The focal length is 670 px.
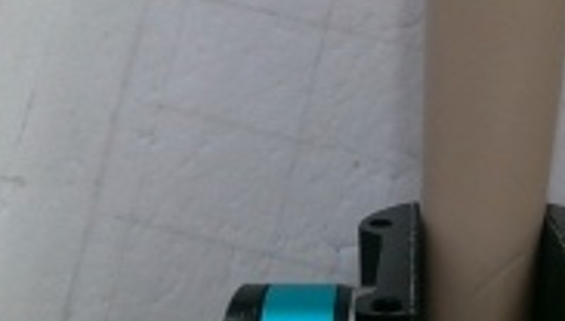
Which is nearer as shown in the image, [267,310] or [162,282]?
[267,310]

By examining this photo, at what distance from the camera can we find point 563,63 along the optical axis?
83 mm

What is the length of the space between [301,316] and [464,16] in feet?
0.134

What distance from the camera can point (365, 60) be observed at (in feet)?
0.369

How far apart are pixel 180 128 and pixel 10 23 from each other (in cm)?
3.4

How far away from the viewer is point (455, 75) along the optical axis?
0.269ft

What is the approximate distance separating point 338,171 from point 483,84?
0.036 meters

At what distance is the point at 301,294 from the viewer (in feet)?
0.258

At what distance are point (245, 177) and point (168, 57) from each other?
0.024m

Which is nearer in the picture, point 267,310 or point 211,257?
point 267,310

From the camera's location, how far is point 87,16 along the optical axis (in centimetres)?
12.3

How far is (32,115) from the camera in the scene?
123 mm

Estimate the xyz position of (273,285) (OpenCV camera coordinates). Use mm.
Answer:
(-1, 15, 81)

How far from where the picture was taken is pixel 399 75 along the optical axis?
0.364 ft

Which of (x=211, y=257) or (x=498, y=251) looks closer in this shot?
(x=498, y=251)

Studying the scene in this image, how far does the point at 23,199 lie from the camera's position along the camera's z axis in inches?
4.78

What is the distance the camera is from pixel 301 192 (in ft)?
0.367

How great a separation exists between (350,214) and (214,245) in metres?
0.023

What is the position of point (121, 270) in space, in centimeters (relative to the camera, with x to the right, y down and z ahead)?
(-2.6, 1.8, 11.6)

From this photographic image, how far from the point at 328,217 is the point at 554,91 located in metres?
0.043

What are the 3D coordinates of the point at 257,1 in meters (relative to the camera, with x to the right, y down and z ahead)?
(-0.003, -0.026, 0.117)
